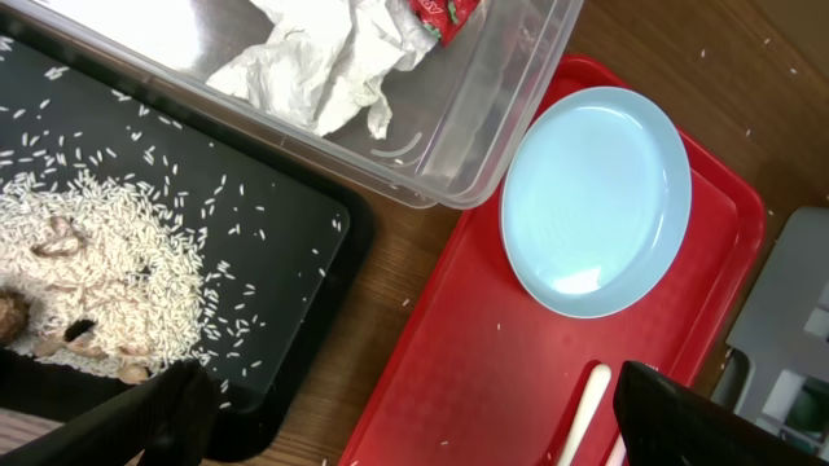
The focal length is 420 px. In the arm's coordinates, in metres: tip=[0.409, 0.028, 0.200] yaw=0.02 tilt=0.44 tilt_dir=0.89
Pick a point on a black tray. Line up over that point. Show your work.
Black tray: pixel (53, 392)
Where the gripper would land: (326, 246)
Gap right in the image ~ -0.164 m
Gap up in the image ~ -0.083 m
Image right, in the arm's axes = (cos(yaw), sin(yaw)) = (cos(0.02), sin(0.02)) = (1.000, 0.020)
Image up, in the arm's axes = (-sin(yaw), cos(yaw)) = (-0.020, 1.000)
Move = gap right * image right + gap up * image up = -0.164 * (1.000, 0.020) + (-0.083) * (-0.020, 1.000) = (-0.162, -0.086) m
Target = tip + move = (0.409, 0.028) + (-0.162, -0.086) = (0.247, -0.058) m
Distance to move = sqrt((-0.162)**2 + (-0.086)**2) = 0.183 m
Lined up to begin with (within 0.02 m)? 0.183 >= 0.02, so no
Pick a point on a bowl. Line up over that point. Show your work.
Bowl: pixel (597, 188)
Where the gripper would land: (326, 246)
Gap right in the image ~ 0.225 m
Gap up in the image ~ 0.043 m
Image right, in the arm's axes = (cos(yaw), sin(yaw)) = (cos(0.02), sin(0.02)) = (1.000, 0.020)
Image up, in the arm's axes = (-sin(yaw), cos(yaw)) = (-0.020, 1.000)
Move = gap right * image right + gap up * image up = 0.225 * (1.000, 0.020) + 0.043 * (-0.020, 1.000) = (0.224, 0.048) m
Target = tip + move = (0.409, 0.028) + (0.224, 0.048) = (0.633, 0.076) m
Distance to move = sqrt(0.224**2 + 0.048**2) = 0.229 m
Lined up to begin with (within 0.02 m)? 0.229 >= 0.02, so no
